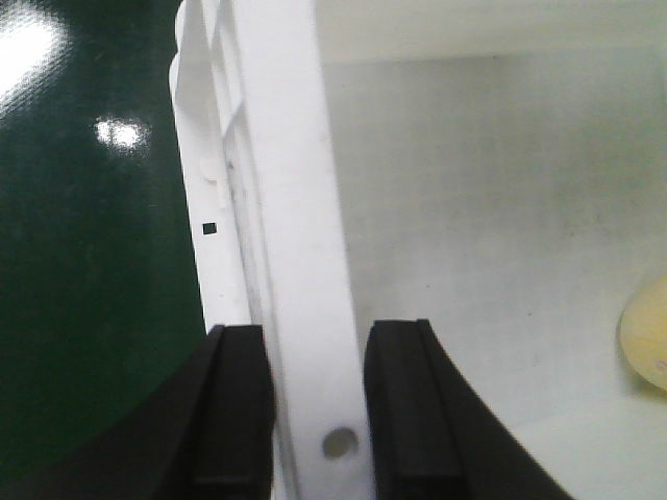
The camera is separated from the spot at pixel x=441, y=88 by 0.346 meters.
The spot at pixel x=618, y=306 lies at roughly 0.379 meters from the camera.
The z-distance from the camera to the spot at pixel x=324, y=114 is 0.109 meters.
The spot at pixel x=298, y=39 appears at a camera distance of 0.113 meters.
